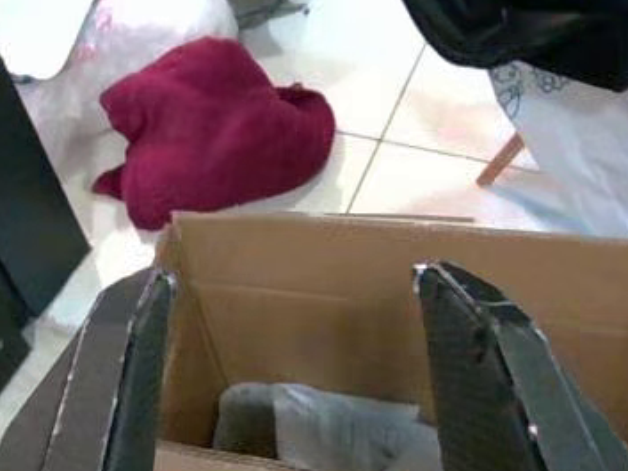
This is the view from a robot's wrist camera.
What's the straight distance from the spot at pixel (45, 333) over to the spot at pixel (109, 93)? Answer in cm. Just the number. 36.1
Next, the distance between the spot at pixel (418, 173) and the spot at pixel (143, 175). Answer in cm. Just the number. 40.8
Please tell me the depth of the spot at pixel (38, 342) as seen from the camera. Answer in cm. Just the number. 95.1
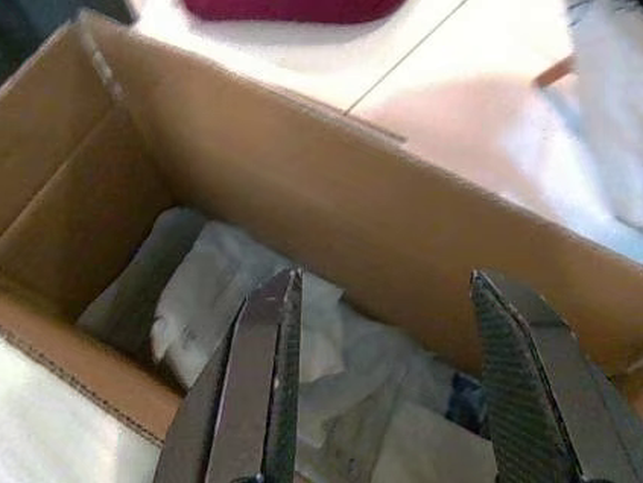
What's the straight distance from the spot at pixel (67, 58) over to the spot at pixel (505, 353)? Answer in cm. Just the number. 40.0
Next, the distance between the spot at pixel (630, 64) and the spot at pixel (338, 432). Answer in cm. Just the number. 40.0
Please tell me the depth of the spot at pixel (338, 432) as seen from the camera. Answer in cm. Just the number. 56.4
